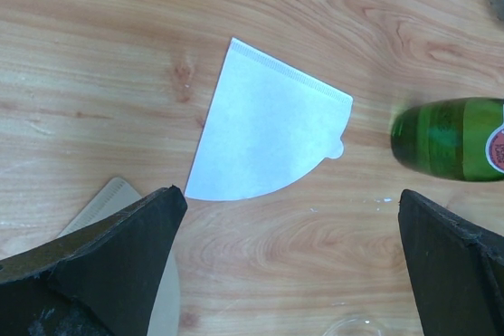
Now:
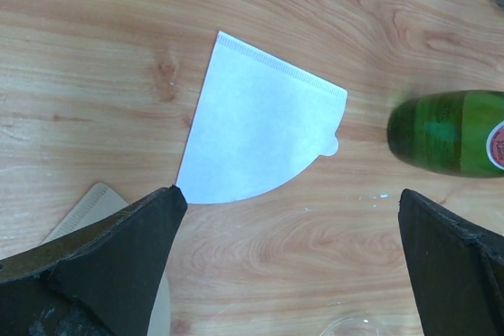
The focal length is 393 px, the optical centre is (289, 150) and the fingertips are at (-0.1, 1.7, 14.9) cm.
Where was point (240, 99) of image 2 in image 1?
[251, 102]
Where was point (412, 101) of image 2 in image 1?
[415, 109]
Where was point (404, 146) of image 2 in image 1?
[408, 152]
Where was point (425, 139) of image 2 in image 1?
[428, 145]
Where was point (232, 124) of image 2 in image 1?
[243, 126]
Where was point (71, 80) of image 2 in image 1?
[94, 80]
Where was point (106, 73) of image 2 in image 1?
[126, 75]
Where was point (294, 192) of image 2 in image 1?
[300, 193]
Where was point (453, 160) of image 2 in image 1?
[455, 165]
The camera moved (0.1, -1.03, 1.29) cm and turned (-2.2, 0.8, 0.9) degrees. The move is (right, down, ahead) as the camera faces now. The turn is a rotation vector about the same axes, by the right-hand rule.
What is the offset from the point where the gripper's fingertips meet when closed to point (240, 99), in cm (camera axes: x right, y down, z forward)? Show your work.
Match in image 1: (251, 102)
Lens distortion: small
Without the rotation = (251, 102) rotated by (2.2, -0.8, -0.9) degrees = (244, 87)
Shift in y = 87 - 99 = -12 px
Pixels from centre = 87 - 150 = -63 px
Depth = (focal length * move down - pixels from centre * move ahead) / shift = (393 * (-1.03) - (-63) * 1.29) / (-12) = (-404.79 - (-81.27)) / (-12) = -323.52 / (-12) = 27.0 cm
Right of the camera = (x - centre x) * depth / focal length = (240 - 289) * 27.0 / 393 = -3.4 cm
Down from the camera = (y - centre y) * depth / focal length = (99 - 150) * 27.0 / 393 = -3.5 cm
Offset = (right, down, depth) - fingertips = (-3.4, -3.5, 27.0) - (-0.1, 1.7, 14.9) = (-3.3, -5.2, 12.1) cm
Between the fingers? no
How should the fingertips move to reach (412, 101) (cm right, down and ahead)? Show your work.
Match in image 1: (415, 109)
Lens distortion: small
Without the rotation = (415, 109) rotated by (2.2, -0.8, -0.9) degrees = (409, 92)
Shift in y = 92 - 101 = -9 px, too small to triangulate
Estimated depth: about 33.6 cm
Right of the camera = (x - centre x) * depth / focal length = (412 - 289) * 33.6 / 393 = 10.5 cm
Down from the camera = (y - centre y) * depth / focal length = (101 - 150) * 33.6 / 393 = -4.2 cm
Offset = (right, down, depth) - fingertips = (10.5, -4.2, 33.6) - (-0.1, 1.7, 14.9) = (10.6, -5.9, 18.7) cm
Between the fingers? no
